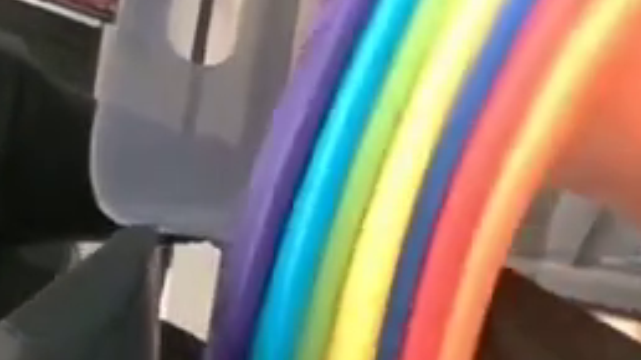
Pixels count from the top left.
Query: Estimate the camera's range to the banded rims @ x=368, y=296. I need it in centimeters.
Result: Roughly 7.5 centimeters.
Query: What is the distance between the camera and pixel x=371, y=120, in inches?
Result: Roughly 2.8 inches.
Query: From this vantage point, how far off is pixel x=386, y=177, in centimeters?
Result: Roughly 7.3 centimeters.
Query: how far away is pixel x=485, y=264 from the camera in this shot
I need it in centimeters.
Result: Roughly 7.5 centimeters.
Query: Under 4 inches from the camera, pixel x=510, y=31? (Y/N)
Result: Y.
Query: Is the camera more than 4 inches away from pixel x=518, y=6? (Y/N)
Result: N.
